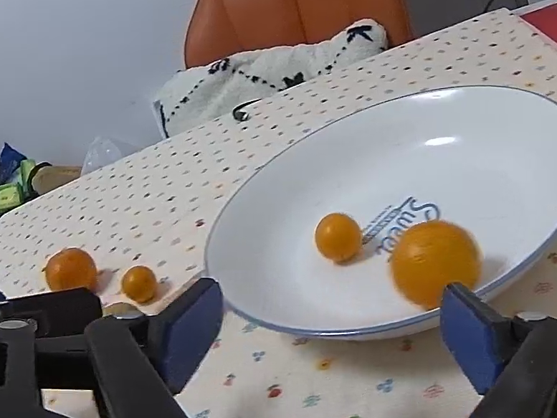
Query: Tell me if the small orange at (335, 236) is wider than 10 millimeters. Answer yes or no.
Result: yes
Query: Could you work out the distance between the white plate at (494, 162) and the small orange at (335, 236)?
Result: around 101 millimeters
Query: Looking at this photo, what's the depth of the small orange at (335, 236)?
Result: around 277 millimeters
